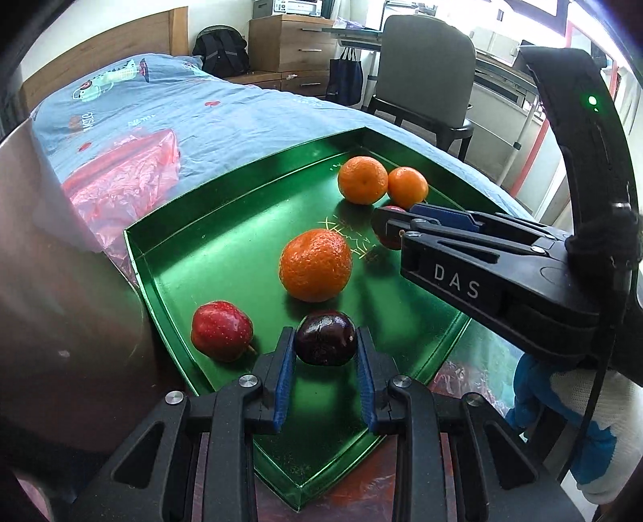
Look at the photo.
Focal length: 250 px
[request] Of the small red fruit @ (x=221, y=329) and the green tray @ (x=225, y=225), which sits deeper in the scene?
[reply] The green tray.
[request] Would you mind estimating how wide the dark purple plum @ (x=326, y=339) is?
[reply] 1.1 in.
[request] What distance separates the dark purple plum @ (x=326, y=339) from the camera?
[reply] 4.2 in.
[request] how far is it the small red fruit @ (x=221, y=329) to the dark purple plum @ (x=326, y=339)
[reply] 2.2 in.
